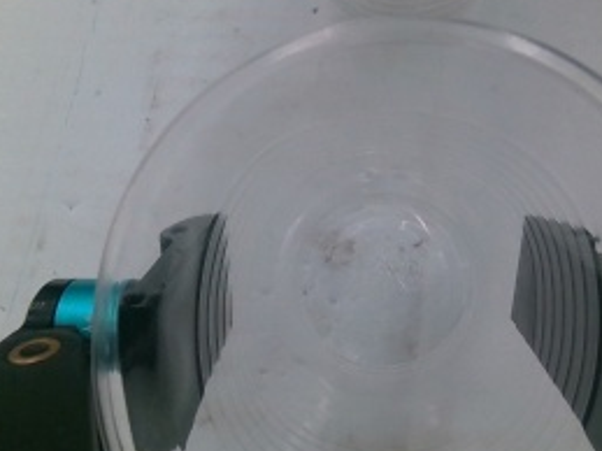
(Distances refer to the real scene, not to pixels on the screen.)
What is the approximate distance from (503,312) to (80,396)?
147 millimetres

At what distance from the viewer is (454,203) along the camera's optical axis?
0.610ft

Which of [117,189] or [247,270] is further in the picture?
[117,189]

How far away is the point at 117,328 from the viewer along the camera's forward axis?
7.6 cm

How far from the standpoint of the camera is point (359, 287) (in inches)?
7.20

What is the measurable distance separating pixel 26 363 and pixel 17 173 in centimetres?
17.9

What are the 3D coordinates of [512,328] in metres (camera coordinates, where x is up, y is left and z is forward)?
(-0.036, -0.073, 0.169)

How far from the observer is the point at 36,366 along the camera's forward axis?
0.226ft

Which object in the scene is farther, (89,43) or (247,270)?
(89,43)

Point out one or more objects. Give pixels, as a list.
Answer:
- single clear cup [382, 268]

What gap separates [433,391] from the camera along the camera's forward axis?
0.168 meters

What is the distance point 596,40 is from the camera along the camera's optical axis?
0.645ft

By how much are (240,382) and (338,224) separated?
0.223 ft

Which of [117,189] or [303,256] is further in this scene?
[117,189]

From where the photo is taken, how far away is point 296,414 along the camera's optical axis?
6.82 inches

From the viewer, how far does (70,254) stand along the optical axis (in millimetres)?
207

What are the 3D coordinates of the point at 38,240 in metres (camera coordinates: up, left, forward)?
(-0.006, 0.107, 0.211)
